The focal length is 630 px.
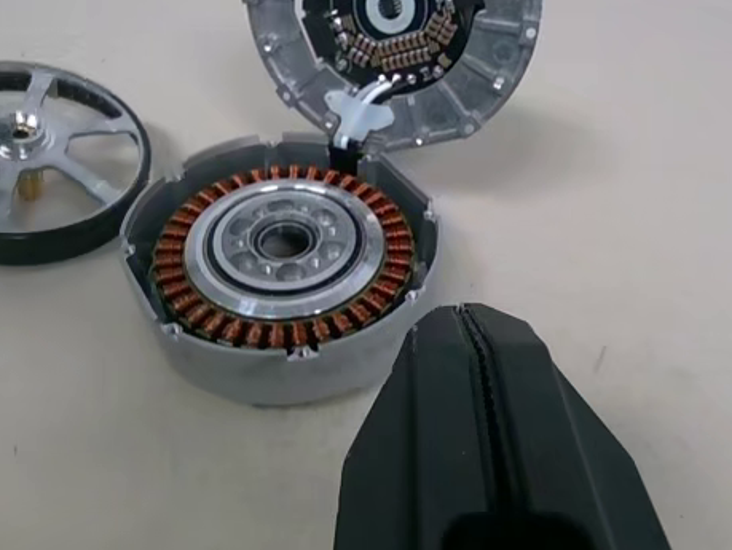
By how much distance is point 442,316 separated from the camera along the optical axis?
9.1 centimetres

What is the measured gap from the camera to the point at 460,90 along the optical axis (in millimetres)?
204

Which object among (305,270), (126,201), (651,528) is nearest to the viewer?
(651,528)

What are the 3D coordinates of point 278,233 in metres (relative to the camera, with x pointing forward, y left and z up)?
(0.201, 0.028, 0.013)

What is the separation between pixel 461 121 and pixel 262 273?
8.2 centimetres

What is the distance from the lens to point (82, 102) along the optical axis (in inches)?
9.95

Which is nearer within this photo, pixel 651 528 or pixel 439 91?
pixel 651 528

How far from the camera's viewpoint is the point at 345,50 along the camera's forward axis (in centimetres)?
21.1

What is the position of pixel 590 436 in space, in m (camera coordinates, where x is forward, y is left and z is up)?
(0.067, -0.024, -0.017)

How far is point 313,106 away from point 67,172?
88 mm

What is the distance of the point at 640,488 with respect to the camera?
0.208ft

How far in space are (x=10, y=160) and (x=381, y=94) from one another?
0.13 metres

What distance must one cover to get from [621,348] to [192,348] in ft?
0.43

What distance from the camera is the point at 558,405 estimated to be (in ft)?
0.23

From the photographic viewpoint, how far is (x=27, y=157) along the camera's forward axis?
8.48 inches

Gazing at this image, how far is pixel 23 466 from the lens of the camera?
0.17 meters

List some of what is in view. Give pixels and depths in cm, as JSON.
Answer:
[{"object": "motor housing", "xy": [283, 275], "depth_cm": 18.7}, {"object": "lid", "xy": [393, 8], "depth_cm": 19.9}]

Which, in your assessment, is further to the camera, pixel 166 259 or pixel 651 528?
pixel 166 259
